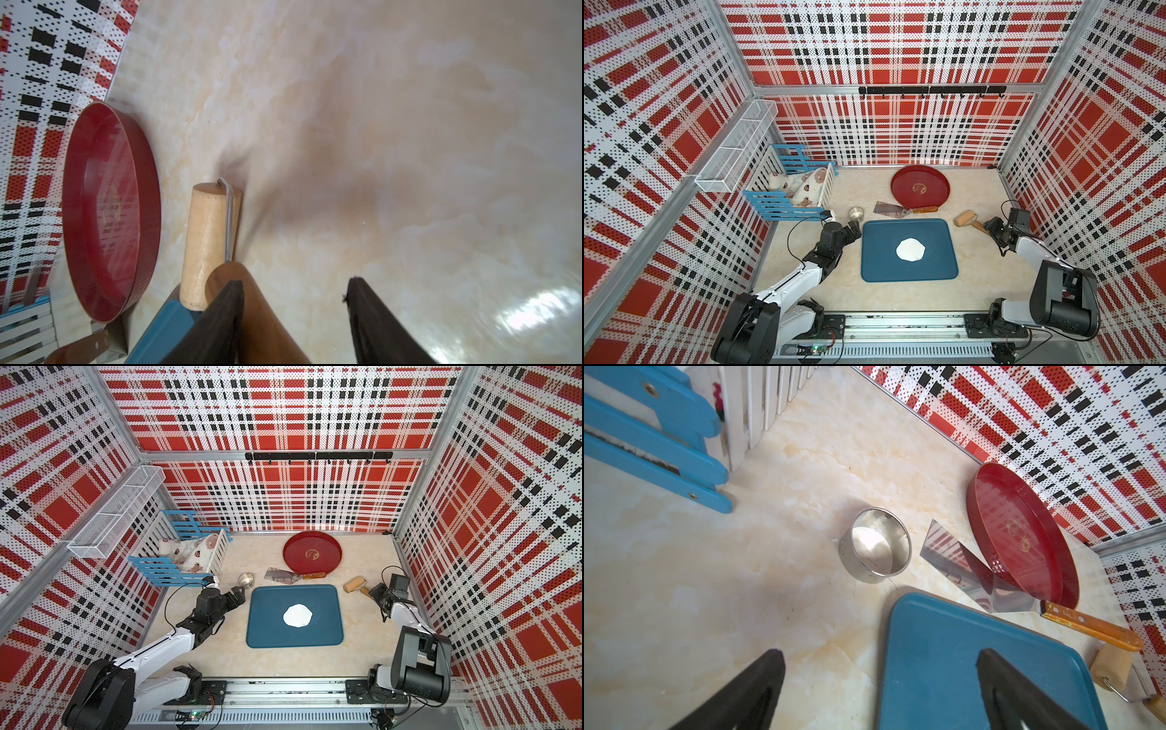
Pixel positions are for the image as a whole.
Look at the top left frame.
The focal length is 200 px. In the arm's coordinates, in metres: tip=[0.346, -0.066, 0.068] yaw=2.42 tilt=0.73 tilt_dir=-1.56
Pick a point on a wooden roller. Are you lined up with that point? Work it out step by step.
Wooden roller: pixel (208, 243)
Spot straight below the gripper: (335, 260)
Gap right in the picture ≈ -0.094 m
Gap up in the picture ≈ 0.007 m
Picture right, in the arm's axes = (cos(yaw), sin(yaw)) = (cos(2.42), sin(2.42)) = (-0.751, 0.661)
Picture up, in the arm's axes = (-sin(yaw), cos(yaw)) = (-0.661, -0.751)
Move = gap right · picture right + gap up · picture up = -0.094 · (-0.751, 0.661) + 0.007 · (-0.661, -0.751) = (0.066, -0.067) m
Target = tip + move = (0.346, -0.066) + (0.066, -0.067) = (0.412, -0.133) m
Length of the move = √(0.066² + (-0.067)²) = 0.094 m
Lined up (within 0.02 m)? 0.094 ≥ 0.02, so no
